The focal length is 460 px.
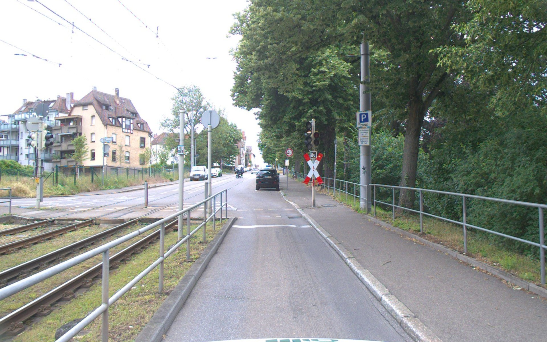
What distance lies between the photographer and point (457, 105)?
14.1 metres

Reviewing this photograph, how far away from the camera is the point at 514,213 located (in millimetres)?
7537

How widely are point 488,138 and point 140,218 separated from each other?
1213cm

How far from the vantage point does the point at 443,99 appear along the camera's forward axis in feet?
47.2

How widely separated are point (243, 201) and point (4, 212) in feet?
36.1

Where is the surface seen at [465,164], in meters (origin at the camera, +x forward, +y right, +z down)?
(9.89, 4.03, -0.09)

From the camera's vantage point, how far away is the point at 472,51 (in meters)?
6.94

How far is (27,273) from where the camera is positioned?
29.2 ft

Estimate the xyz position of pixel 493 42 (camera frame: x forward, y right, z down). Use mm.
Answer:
(6371, 2984, -1659)

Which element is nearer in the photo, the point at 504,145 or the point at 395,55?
the point at 504,145

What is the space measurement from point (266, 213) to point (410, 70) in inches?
334

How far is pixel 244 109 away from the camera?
3118cm

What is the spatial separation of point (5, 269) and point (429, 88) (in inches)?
454

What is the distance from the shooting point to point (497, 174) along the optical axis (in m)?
8.24

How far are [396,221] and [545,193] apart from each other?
4.10m

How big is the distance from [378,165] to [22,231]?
15.0m

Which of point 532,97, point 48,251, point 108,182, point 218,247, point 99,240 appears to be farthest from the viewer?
point 108,182

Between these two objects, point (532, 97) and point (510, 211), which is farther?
point (510, 211)

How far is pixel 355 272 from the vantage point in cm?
711

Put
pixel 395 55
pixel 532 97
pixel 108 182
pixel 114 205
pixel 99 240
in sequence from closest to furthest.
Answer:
pixel 532 97 → pixel 395 55 → pixel 99 240 → pixel 114 205 → pixel 108 182

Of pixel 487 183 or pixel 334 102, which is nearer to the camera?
pixel 487 183

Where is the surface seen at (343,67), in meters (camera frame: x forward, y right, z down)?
(23.88, 3.38, -4.99)

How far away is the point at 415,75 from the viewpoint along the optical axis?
1131 centimetres
